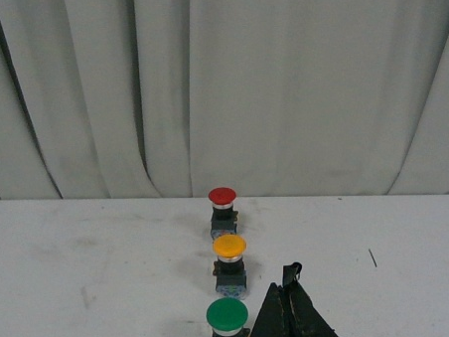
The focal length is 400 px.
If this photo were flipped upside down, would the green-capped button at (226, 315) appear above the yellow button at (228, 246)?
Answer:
yes
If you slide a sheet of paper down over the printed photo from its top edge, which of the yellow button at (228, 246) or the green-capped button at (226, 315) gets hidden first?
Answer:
the yellow button
